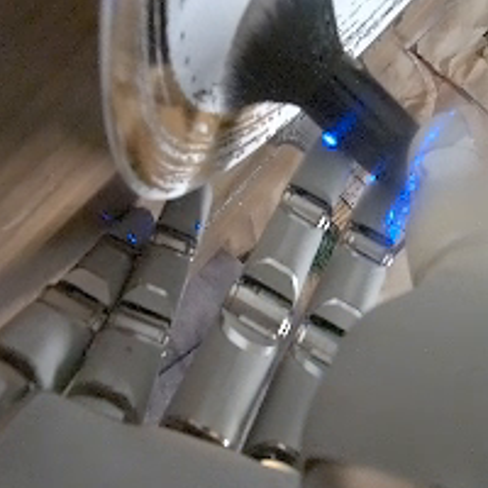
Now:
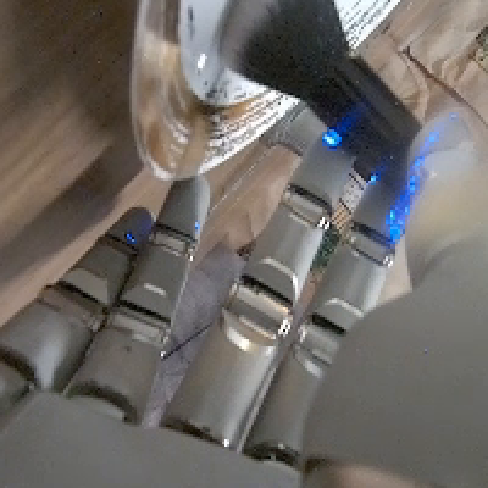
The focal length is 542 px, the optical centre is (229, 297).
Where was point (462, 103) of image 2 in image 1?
[471, 101]
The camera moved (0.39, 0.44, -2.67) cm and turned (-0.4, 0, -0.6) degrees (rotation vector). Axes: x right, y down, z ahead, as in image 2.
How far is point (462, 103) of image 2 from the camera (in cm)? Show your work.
Same point in image 1: (471, 101)
Lens distortion: small, but non-square pixels can throw off triangulation
Estimated depth: about 73.7 cm
